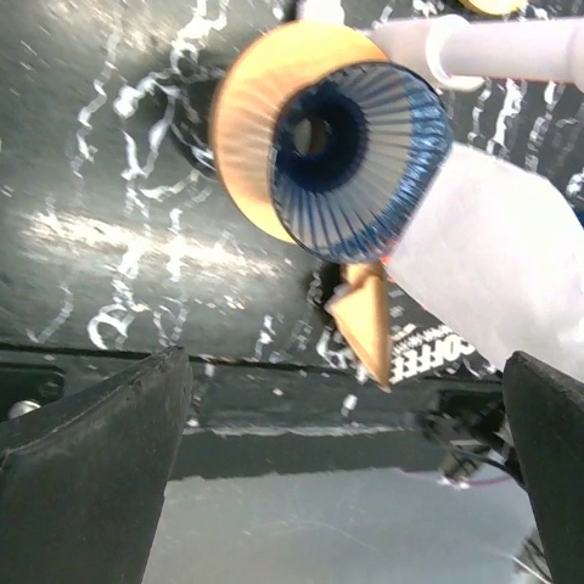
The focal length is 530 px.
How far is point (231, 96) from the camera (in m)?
0.260
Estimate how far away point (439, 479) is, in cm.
69.7
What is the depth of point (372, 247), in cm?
27.2
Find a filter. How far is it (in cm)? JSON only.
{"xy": [364, 130], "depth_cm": 29.8}
